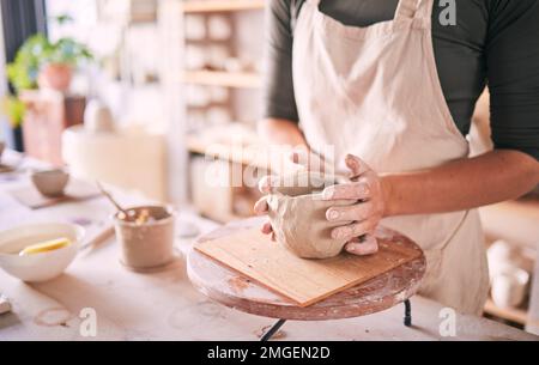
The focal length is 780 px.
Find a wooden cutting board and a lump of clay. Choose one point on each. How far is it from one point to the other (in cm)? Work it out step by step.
Wooden cutting board: at (300, 269), depth ≈ 85.3 cm
Lump of clay: at (304, 216), depth ≈ 85.5 cm
Difference across the image ≈ 5.9 cm
Depth difference = 85.5 - 85.3 = 0.2 cm
Straight-line distance = sqrt(difference across the image^2 + depth difference^2) = sqrt(5.9^2 + 0.2^2) = 5.9 cm
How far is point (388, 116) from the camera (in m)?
1.091
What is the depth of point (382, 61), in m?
1.071
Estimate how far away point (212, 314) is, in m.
0.933
